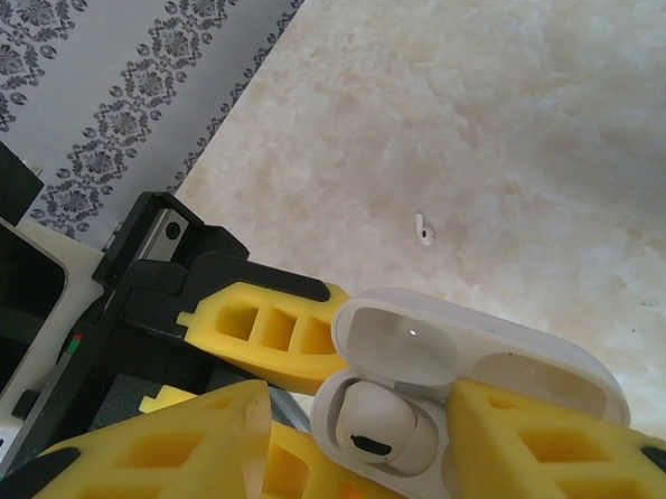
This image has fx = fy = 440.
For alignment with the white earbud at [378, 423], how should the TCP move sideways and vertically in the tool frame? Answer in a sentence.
Lining up the fingers on the white earbud at [378, 423] means moving them 3 millimetres right and 1 millimetre down.
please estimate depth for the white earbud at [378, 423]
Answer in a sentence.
The depth of the white earbud at [378, 423] is 89 millimetres.
